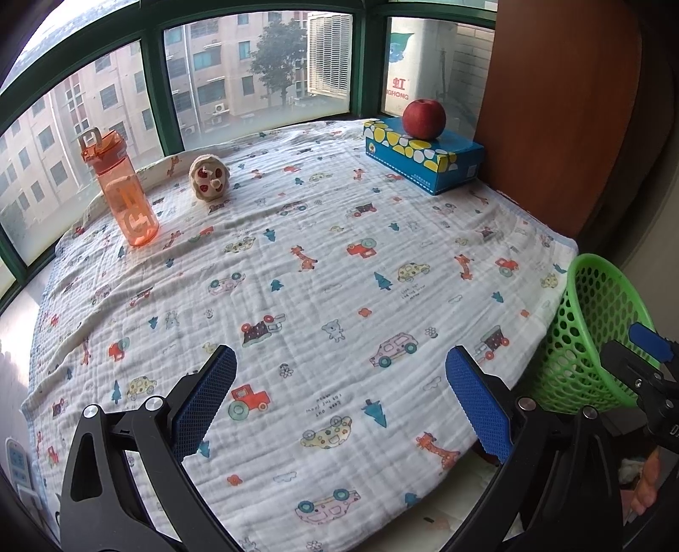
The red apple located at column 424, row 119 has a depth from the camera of 40.2 cm.
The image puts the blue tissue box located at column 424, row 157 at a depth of 41.9 cm.
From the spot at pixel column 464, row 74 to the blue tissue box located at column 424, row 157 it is 94.6 cm.
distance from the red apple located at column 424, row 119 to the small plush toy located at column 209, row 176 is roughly 40.4 cm
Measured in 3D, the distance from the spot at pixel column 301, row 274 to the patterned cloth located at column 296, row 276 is 0.7 cm.
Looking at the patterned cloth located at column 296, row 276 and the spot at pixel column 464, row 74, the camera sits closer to the patterned cloth located at column 296, row 276.
